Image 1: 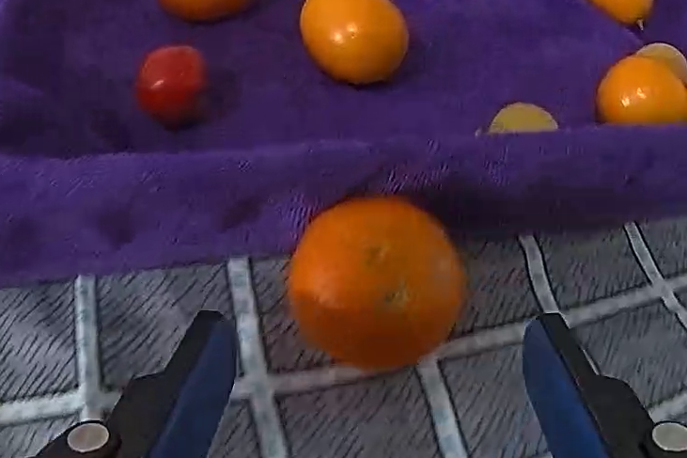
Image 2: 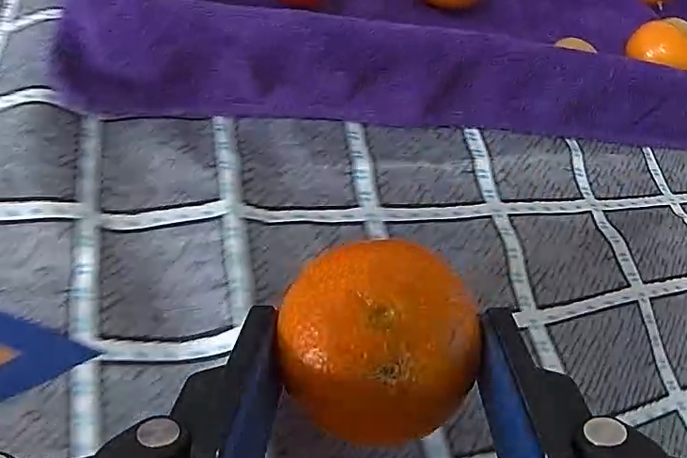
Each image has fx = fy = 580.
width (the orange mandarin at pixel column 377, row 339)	3.8 centimetres
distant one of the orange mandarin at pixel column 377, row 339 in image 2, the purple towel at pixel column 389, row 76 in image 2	the purple towel
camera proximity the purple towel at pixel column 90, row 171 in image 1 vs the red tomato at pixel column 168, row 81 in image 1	the purple towel
